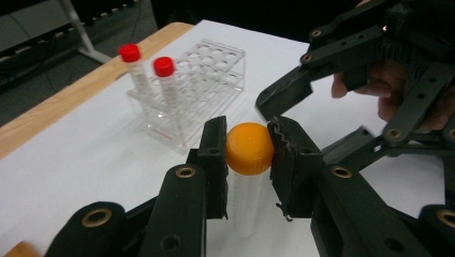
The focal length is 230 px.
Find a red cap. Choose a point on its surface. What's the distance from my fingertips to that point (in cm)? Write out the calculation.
Where the fingertips would meet: pixel (247, 144), depth ≈ 11.4 cm
Red cap: pixel (163, 63), depth ≈ 22.4 cm
Forward = object depth − fingertip depth = 22.4 − 11.4 = 11.0 cm
Right of the fingertips ≈ -7.1 cm
Down from the fingertips ≈ -7.0 cm
Distance = √(forward² + right² + down²) = √(11.0² + (-7.1)² + (-7.0)²) = 14.8 cm
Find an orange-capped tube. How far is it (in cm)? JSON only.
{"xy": [248, 141], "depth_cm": 8.3}
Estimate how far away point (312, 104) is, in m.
0.362
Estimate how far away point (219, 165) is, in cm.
7.4
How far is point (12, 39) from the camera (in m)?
1.308
